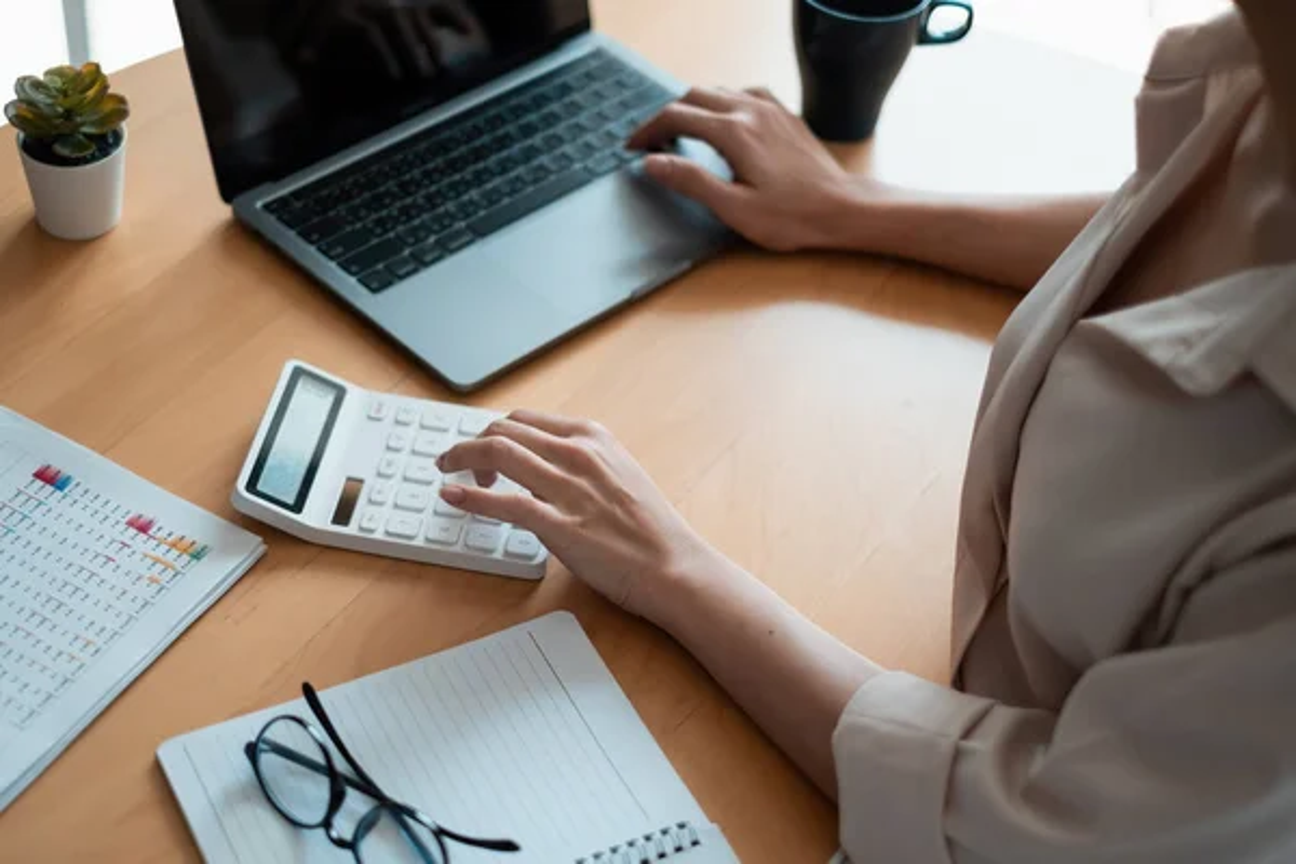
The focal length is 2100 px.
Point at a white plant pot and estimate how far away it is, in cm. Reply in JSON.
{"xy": [78, 195], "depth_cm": 122.5}
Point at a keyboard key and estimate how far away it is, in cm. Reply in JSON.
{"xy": [530, 201], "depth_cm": 128.7}
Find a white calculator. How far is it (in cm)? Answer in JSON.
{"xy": [374, 476], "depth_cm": 112.3}
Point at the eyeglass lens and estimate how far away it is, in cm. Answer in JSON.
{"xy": [294, 772], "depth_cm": 100.2}
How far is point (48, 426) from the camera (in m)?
1.139
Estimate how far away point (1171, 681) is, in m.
0.903
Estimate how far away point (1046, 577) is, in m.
0.973
